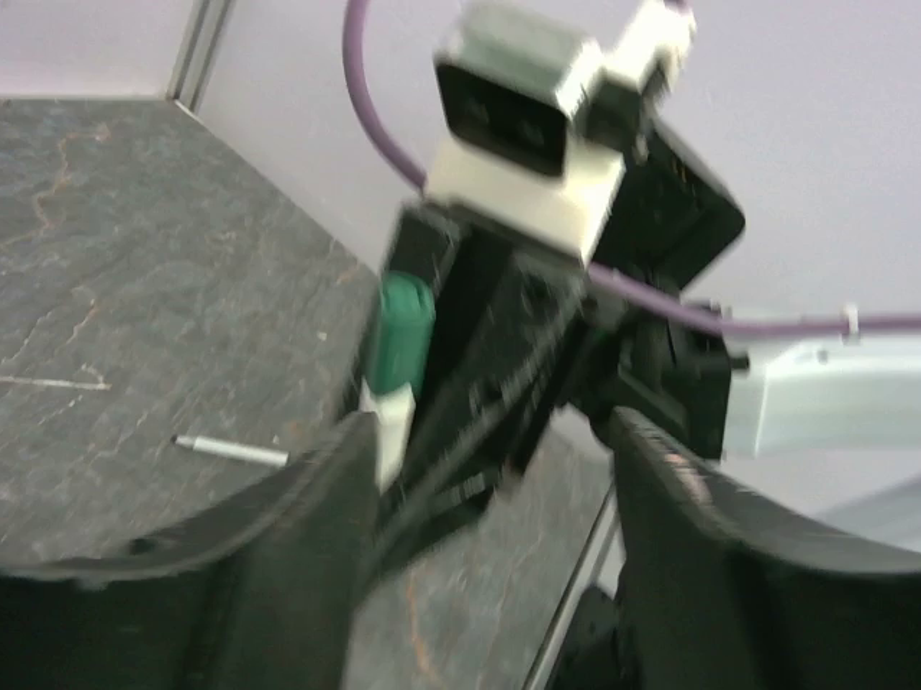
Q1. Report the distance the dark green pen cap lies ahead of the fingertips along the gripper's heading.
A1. roughly 12 millimeters

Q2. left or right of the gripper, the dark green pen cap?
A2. left

